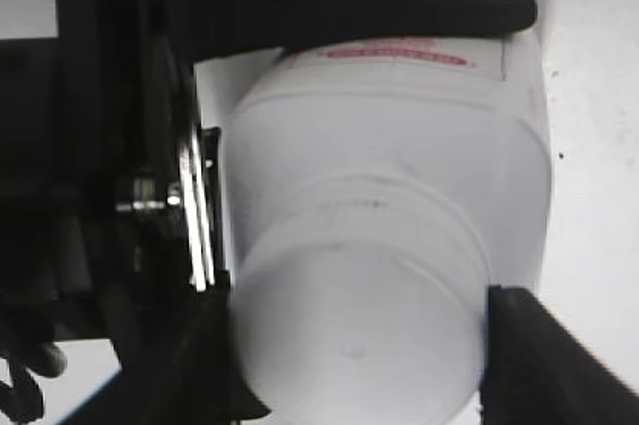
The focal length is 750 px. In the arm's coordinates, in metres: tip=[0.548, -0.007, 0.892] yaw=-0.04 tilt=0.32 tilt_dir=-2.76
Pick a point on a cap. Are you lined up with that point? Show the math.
Cap: pixel (355, 339)
Going straight down, the gripper lands at: (360, 346)
Offset right in the image ≈ 0.003 m
Offset up in the image ≈ 0.012 m
Image right, in the arm's axes = (cos(yaw), sin(yaw)) = (cos(-0.04), sin(-0.04)) = (0.999, -0.040)
Image up, in the arm's axes = (-sin(yaw), cos(yaw)) = (0.040, 0.999)
Move = offset right · image right + offset up · image up = 0.003 · (0.999, -0.040) + 0.012 · (0.040, 0.999) = (0.003, 0.012) m
Target = tip + move = (0.548, -0.007) + (0.003, 0.012) = (0.551, 0.005) m
Length of the move = √(0.003² + 0.012²) = 0.012 m
Lined up (within 0.02 m)? 0.012 < 0.02, so yes
